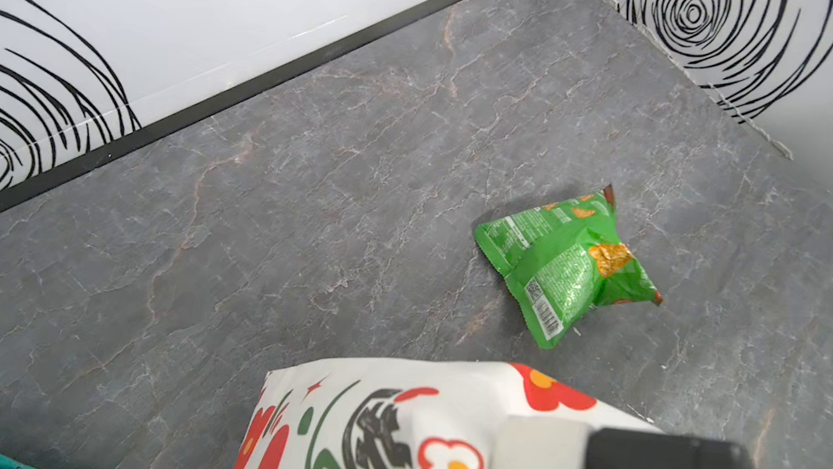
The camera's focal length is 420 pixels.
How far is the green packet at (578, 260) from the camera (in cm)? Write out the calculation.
Real size ≈ 10.0 cm
Endpoints: (509, 288), (623, 242)
Size in pixels = √((623 − 509)² + (288 − 242)²) = 123 px
Distance from the camera = focal length × real size / size in pixels = 420 × 10.0 / 123 = 34.1 cm
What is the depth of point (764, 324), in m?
0.406
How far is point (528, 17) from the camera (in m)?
0.542
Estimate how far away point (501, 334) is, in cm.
37.8
